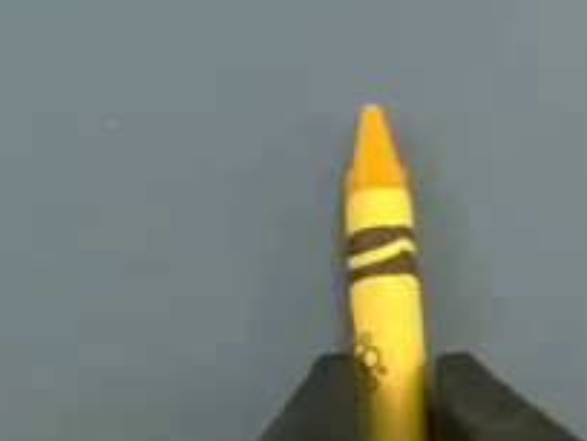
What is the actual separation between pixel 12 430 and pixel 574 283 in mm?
63

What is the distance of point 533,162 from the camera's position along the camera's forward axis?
0.361 feet

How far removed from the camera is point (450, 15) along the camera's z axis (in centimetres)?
11.9

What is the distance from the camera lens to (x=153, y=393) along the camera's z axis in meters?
0.10

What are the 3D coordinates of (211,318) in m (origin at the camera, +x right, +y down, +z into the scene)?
(-0.009, 0.011, 0.102)

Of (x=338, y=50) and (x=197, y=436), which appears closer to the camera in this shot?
(x=197, y=436)

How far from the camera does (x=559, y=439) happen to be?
0.271 ft

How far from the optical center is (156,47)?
11.8 centimetres

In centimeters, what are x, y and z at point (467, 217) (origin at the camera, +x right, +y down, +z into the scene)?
(2.0, 0.0, 10.7)

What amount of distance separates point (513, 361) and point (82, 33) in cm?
6.6

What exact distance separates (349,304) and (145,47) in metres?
0.04

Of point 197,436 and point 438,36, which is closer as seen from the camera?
point 197,436

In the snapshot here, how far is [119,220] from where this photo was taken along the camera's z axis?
10.8 centimetres

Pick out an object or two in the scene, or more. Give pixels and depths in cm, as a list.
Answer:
- shaft (389, 393): 9.8 cm

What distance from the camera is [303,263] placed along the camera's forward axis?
0.10 meters

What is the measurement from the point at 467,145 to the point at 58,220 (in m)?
0.05

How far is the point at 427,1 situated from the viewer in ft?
0.39
